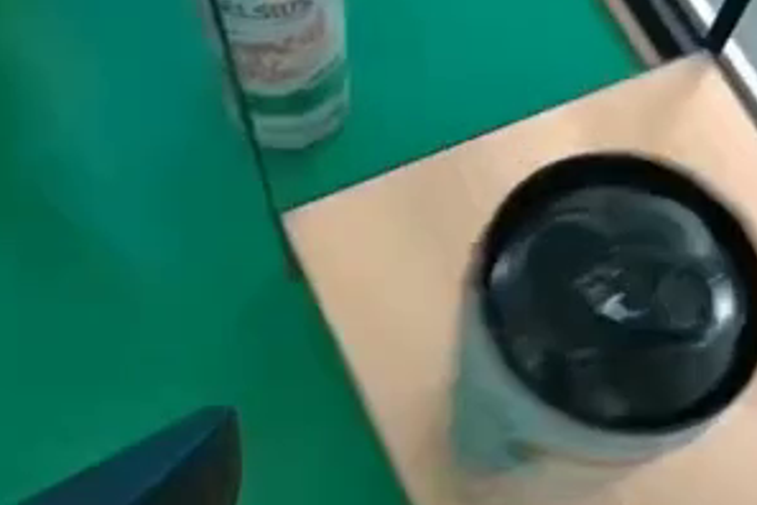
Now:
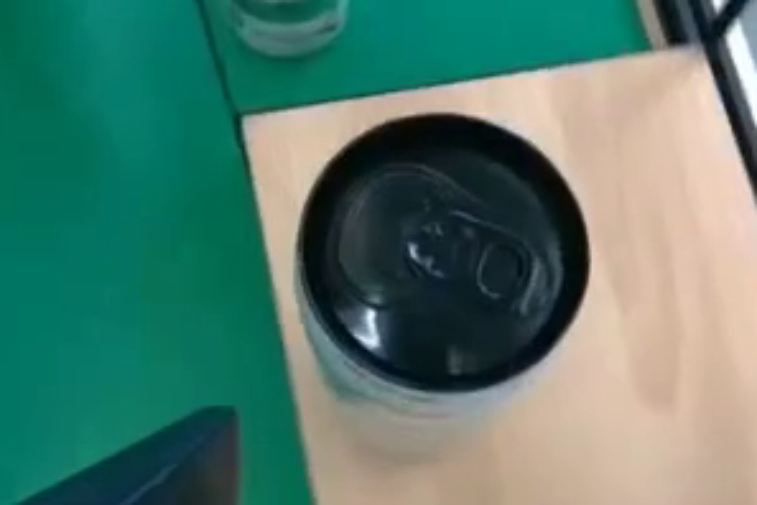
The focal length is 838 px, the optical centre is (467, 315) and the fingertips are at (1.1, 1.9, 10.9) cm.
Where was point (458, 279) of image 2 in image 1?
[646, 315]
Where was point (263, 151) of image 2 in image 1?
[312, 245]
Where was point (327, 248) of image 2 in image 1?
[503, 310]
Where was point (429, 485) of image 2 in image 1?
out of view
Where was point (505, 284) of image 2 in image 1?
[694, 311]
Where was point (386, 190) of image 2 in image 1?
[546, 242]
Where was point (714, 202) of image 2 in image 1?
out of view
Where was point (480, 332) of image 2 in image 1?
[678, 366]
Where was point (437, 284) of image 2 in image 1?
[627, 323]
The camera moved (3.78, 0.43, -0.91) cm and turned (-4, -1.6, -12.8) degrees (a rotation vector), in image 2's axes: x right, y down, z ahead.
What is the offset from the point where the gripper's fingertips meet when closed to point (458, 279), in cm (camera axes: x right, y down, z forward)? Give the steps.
Match in image 1: (646, 315)
Lens distortion: small
Corrected for the turn = (646, 315) rotated by (4, 1.6, 12.8) degrees = (673, 299)
Shift in x = 673 - 458 = 215 px
Pixels from centre = 673 - 467 = 206 px
Depth = (focal length × move right - pixels from centre × move ahead) / shift = (838 × 3.78 - 206 × (-0.91)) / 215 = (3167.64 - (-187.46)) / 215 = 3355.1 / 215 = 15.6 cm
Right of the camera = (x - centre x) × depth / focal length = (458 - 467) × 15.6 / 838 = -0.2 cm
Down from the camera = (y - centre y) × depth / focal length = (279 - 315) × 15.6 / 838 = -0.7 cm
Offset = (right, down, depth) - fingertips = (-0.2, -0.7, 15.6) - (1.1, 1.9, 10.9) = (-1.3, -2.6, 4.7) cm
Between the fingers? no
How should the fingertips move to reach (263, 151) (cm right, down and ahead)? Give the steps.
Match in image 1: (312, 245)
Lens distortion: small
Corrected for the turn = (312, 245) rotated by (4, 1.6, 12.8) degrees = (360, 156)
Shift in x = 360 - 263 = 97 px
Pixels from centre = 360 - 467 = -107 px
Depth = (focal length × move right - pixels from centre × move ahead) / shift = (838 × 3.78 - (-107) × (-0.91)) / 97 = (3167.64 - 97.37) / 97 = 3070.27 / 97 = 31.7 cm
Right of the camera = (x - centre x) × depth / focal length = (263 - 467) × 31.7 / 838 = -7.7 cm
Down from the camera = (y - centre y) × depth / focal length = (151 - 315) × 31.7 / 838 = -6.2 cm
Offset = (right, down, depth) - fingertips = (-7.7, -6.2, 31.7) - (1.1, 1.9, 10.9) = (-8.8, -8.1, 20.8) cm
Between the fingers? no
